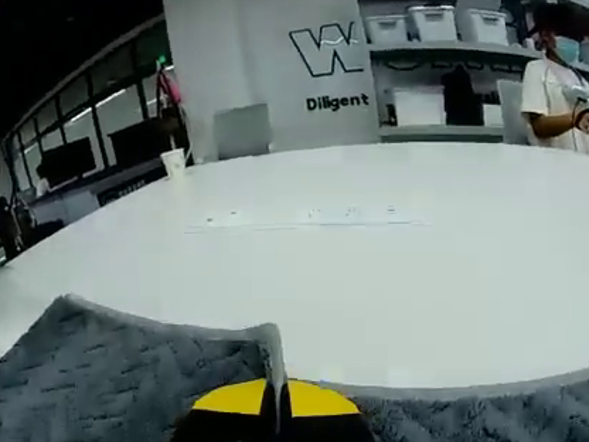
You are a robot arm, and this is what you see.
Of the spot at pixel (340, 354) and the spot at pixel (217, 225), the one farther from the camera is the spot at pixel (217, 225).
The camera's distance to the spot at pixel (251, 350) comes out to 145 mm.
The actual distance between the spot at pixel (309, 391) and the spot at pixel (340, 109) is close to 2520 mm.
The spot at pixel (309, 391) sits 93 mm from the camera.
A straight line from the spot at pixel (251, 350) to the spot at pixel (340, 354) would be 47 mm long.
